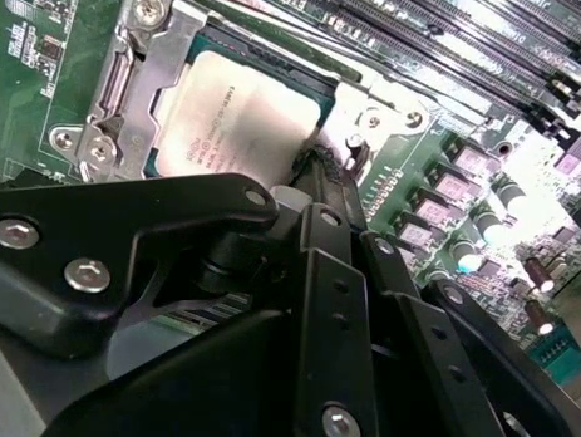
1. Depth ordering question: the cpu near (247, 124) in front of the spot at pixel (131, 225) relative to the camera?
No.
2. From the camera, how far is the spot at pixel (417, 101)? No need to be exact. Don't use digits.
Fifteen centimetres.
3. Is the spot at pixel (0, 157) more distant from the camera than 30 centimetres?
No.
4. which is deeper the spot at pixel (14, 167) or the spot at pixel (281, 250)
The spot at pixel (14, 167).
